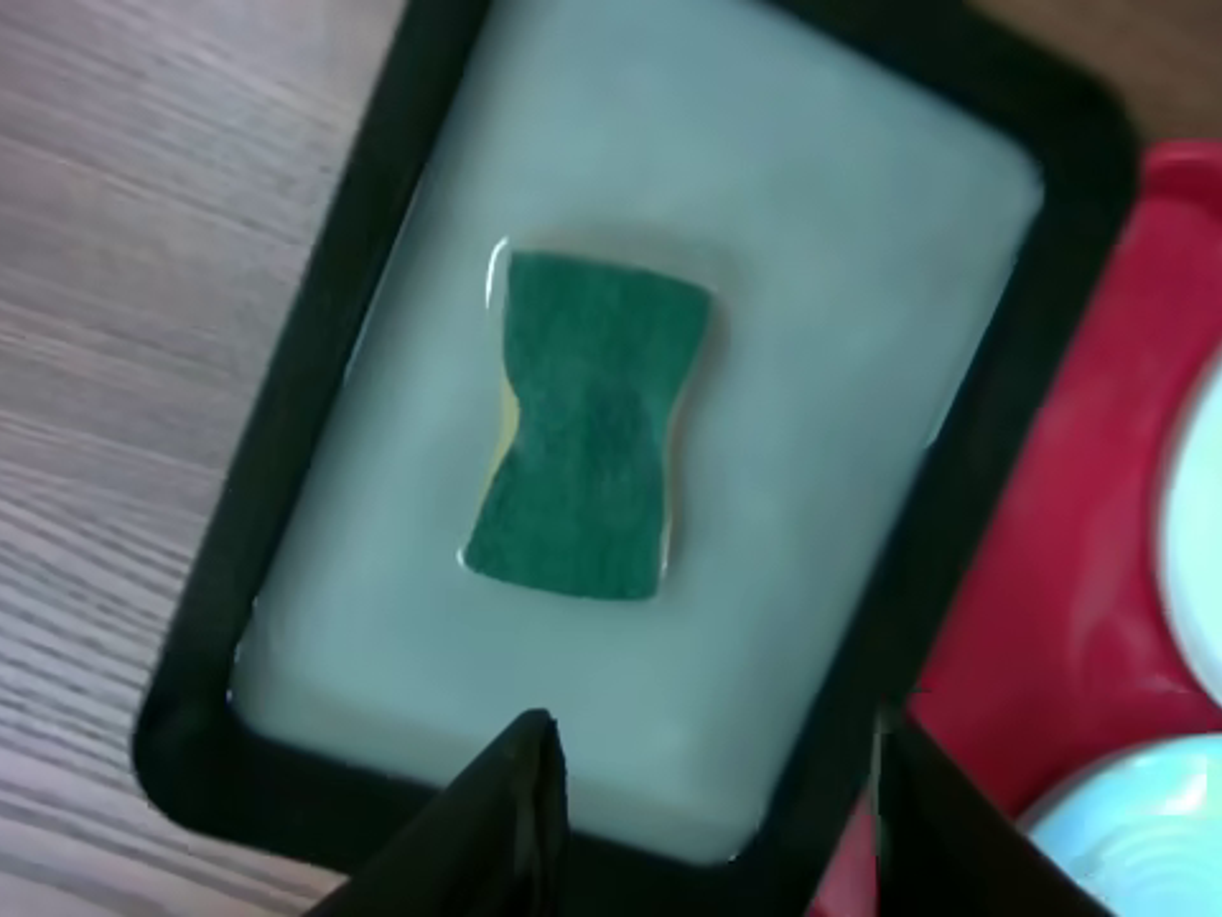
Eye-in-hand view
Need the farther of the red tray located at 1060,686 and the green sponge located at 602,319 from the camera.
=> Between the red tray located at 1060,686 and the green sponge located at 602,319, the greater distance from the camera belongs to the red tray.
